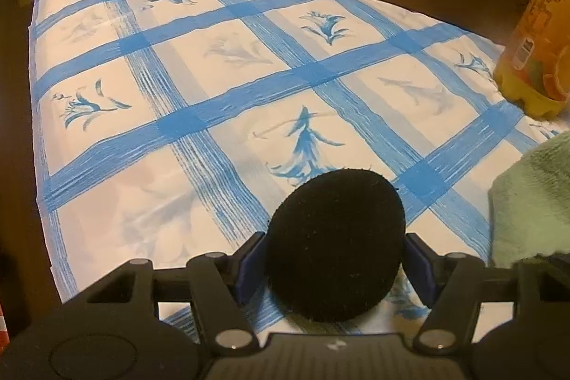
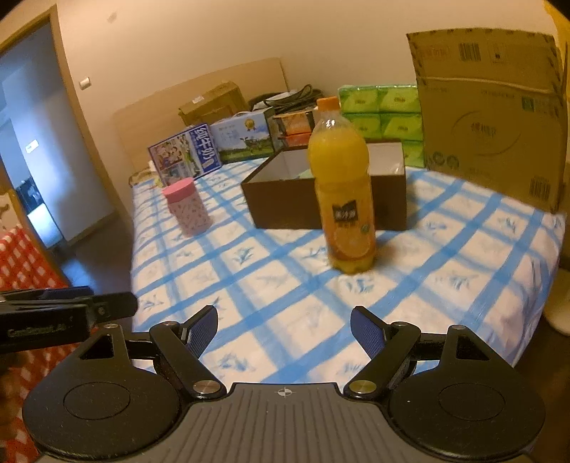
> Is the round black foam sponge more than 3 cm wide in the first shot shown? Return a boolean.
True
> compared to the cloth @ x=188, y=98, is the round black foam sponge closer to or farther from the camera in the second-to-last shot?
Closer.
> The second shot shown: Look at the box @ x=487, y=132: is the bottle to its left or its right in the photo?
Left.
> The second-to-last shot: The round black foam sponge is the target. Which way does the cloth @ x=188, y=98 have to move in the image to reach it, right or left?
Right.
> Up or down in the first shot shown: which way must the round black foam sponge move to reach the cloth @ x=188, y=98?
Up.
